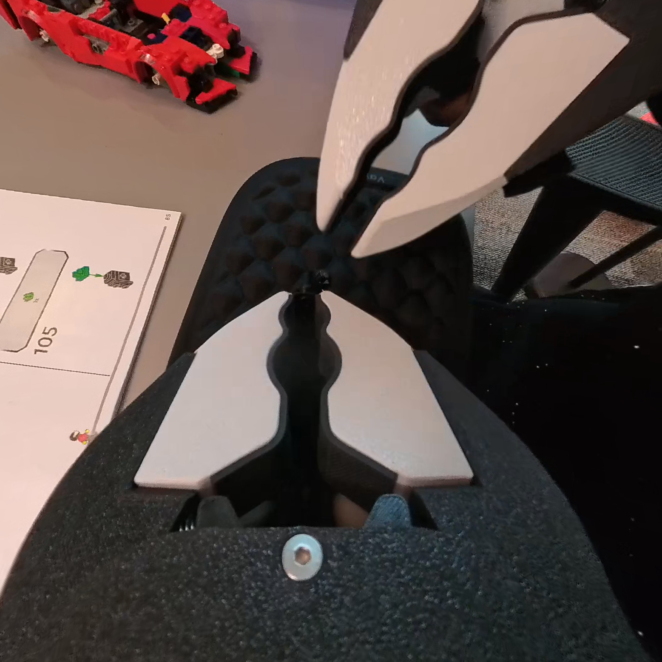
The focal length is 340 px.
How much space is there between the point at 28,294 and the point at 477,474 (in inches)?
7.82

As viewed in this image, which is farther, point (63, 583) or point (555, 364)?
point (555, 364)

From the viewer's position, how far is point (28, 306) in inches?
5.94

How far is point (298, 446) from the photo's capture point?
12.9cm

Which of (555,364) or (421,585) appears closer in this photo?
(421,585)

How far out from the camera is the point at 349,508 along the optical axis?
0.12 meters

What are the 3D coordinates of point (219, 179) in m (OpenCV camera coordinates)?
(-0.066, -0.089, 0.192)

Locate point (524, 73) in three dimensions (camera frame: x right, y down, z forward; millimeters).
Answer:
(55, -74, 101)

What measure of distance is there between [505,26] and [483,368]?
0.14 meters

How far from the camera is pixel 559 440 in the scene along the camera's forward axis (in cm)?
15.9

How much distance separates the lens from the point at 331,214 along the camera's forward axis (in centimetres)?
13.0

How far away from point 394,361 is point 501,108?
8.3 centimetres

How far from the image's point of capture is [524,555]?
57 mm

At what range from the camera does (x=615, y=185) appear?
274 mm

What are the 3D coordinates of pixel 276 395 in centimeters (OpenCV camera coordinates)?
(-1.4, 1.5, 8.2)

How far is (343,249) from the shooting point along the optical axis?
16.2 centimetres

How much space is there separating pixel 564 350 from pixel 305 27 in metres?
0.29

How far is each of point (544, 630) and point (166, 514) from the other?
56 mm

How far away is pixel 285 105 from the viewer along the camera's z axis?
8.63 inches

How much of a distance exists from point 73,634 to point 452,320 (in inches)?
5.78
